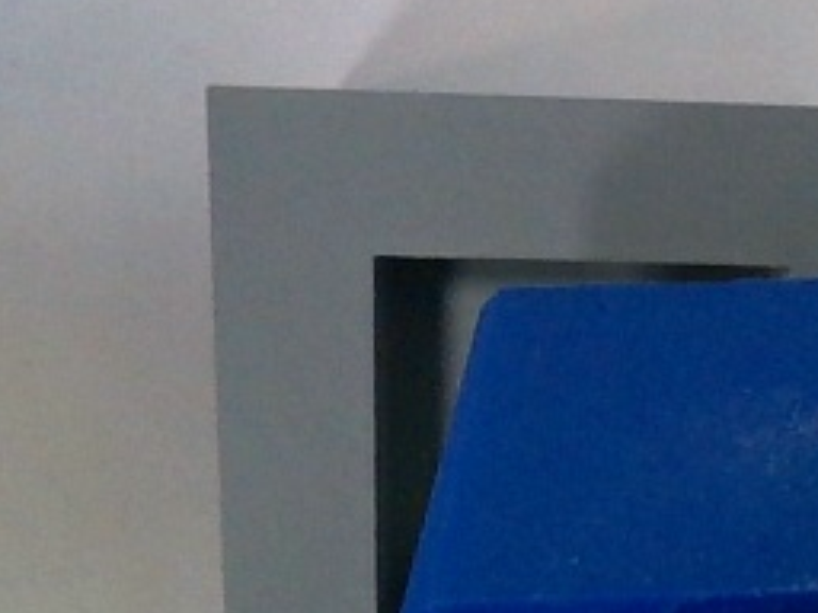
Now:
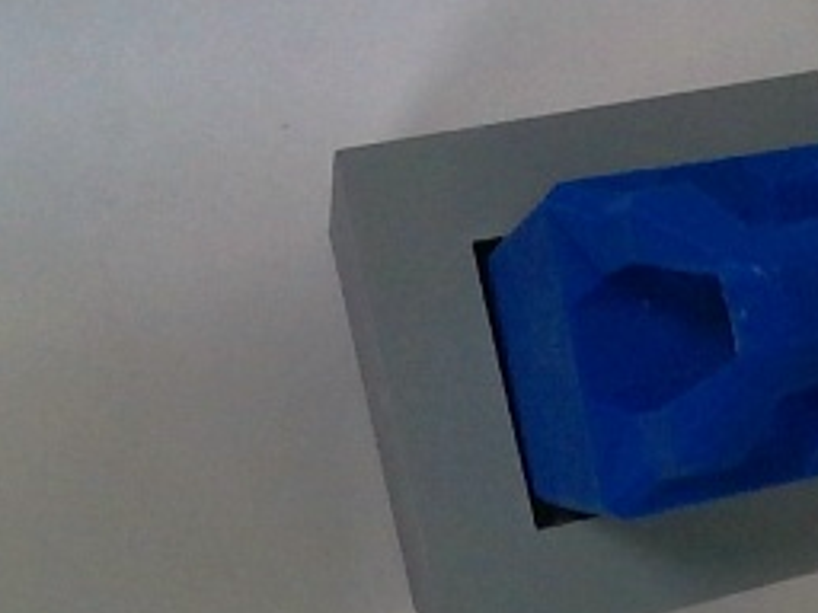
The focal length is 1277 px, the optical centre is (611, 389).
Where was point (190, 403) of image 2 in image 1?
[91, 324]
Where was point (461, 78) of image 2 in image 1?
out of view
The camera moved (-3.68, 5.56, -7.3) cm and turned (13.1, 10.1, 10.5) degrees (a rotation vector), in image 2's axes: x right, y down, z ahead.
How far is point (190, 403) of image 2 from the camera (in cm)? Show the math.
Match in image 1: (91, 324)
Lens distortion: small
With the camera's turn undone = (91, 324) rotated by (-13.1, -10.1, -10.5) degrees = (-187, 757)
Disparity in x = -187 - 190 = -377 px
Pixels from centre = -187 - 611 = -798 px
Depth = (focal length * move right - pixels from centre * move ahead) / disparity = (1277 * (-3.68) - (-798) * (-7.3)) / (-377) = (-4699.36 - 5825.4) / (-377) = -10524.76 / (-377) = 27.9 cm
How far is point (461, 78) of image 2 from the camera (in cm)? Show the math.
Match in image 1: out of view, so can't triangulate
Depth ≈ 29.7 cm
